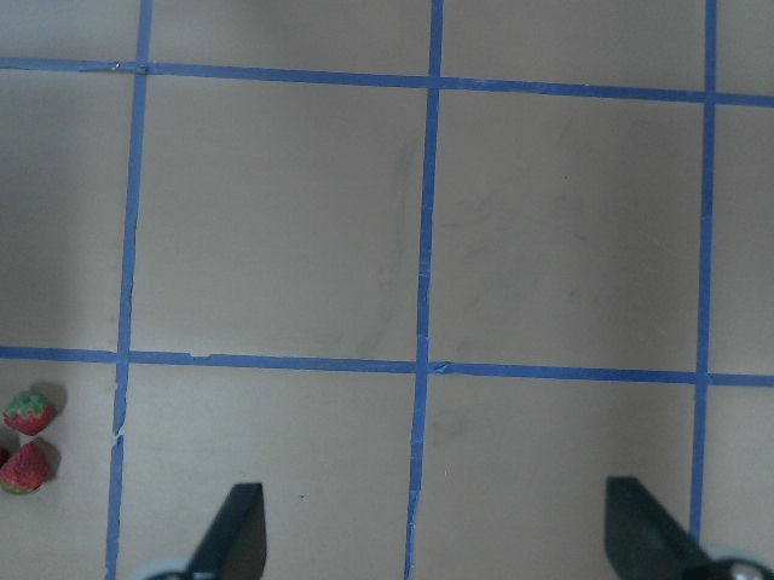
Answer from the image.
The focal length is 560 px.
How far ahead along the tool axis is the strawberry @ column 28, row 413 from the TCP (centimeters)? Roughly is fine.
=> 26 cm
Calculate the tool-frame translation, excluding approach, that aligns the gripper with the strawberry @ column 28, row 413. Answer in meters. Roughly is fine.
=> 0.29 m left and 0.06 m down
